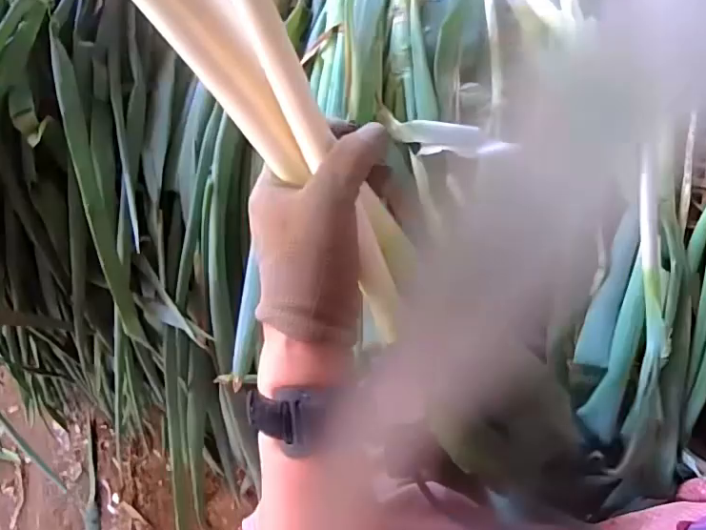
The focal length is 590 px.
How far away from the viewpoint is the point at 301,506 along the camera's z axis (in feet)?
0.96

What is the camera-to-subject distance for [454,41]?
593mm

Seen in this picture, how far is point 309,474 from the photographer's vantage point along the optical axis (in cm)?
29.5

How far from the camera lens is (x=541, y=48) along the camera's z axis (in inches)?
22.67

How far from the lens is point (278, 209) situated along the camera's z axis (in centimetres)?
31.5

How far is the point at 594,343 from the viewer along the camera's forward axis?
52.0 centimetres

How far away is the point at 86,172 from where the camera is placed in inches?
22.06
